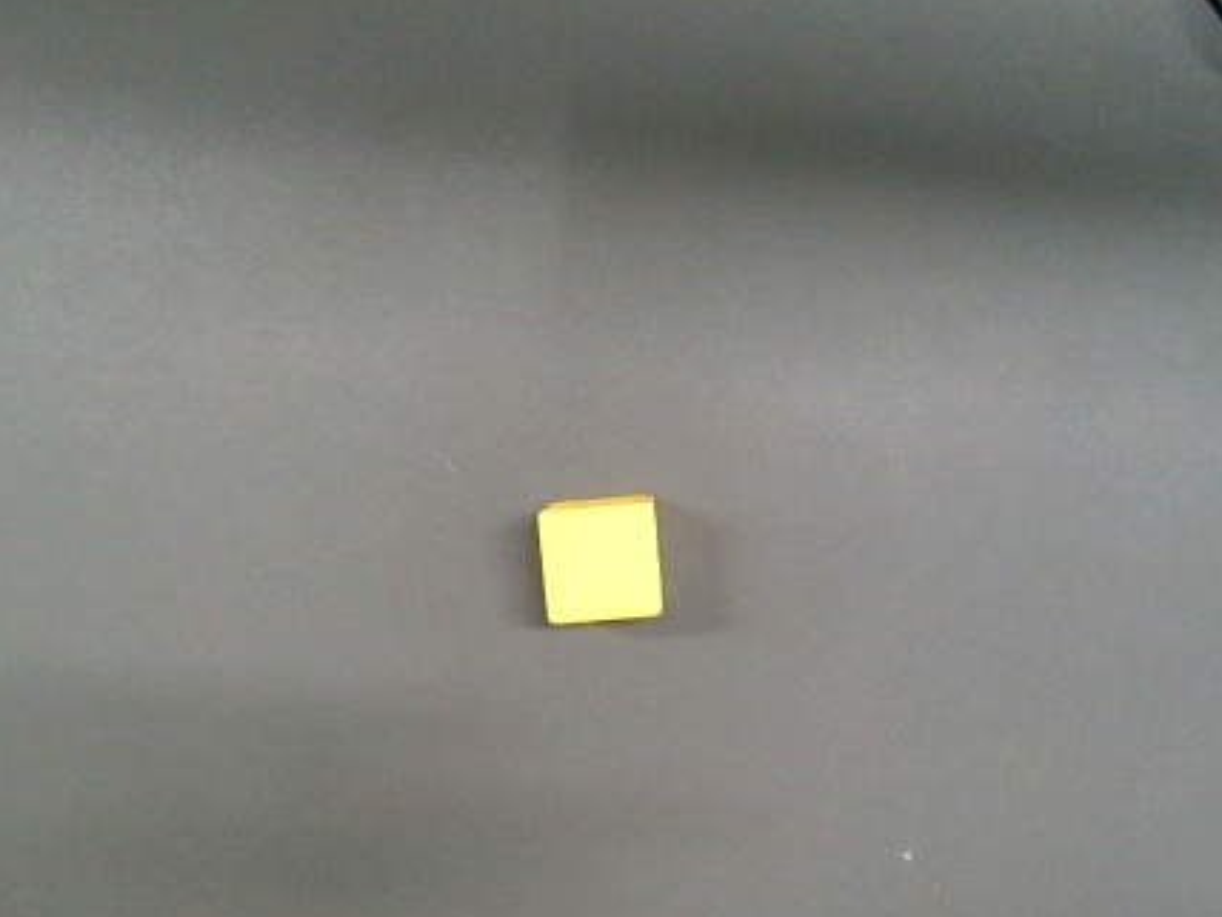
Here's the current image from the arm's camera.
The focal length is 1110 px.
What's the distance from my viewpoint to the block @ (598, 544)? 47.4 centimetres
Determine whether the block @ (598, 544) is wider than 10 centimetres. True or false? false
